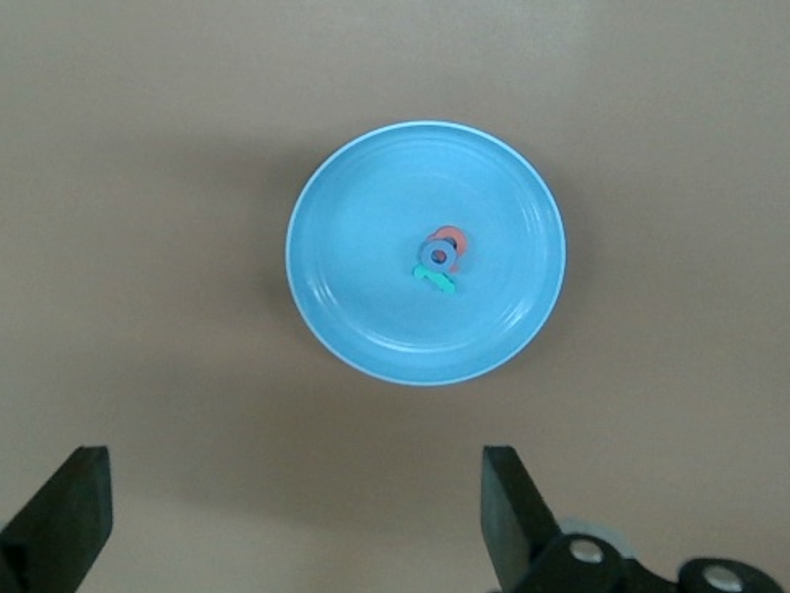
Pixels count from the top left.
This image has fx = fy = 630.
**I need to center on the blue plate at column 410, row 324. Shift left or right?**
Pretty sure it's right.

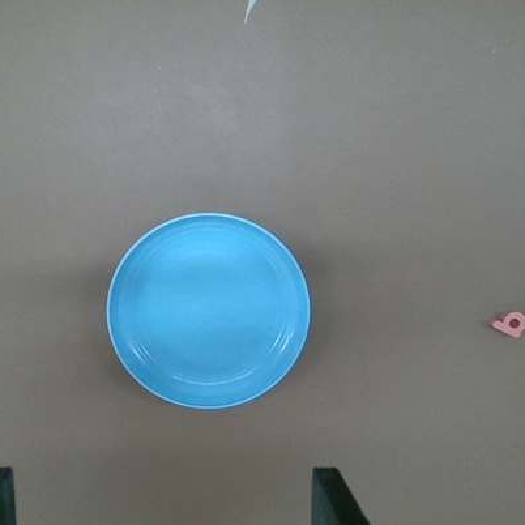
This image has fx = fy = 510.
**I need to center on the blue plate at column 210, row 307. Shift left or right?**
Pretty sure it's right.

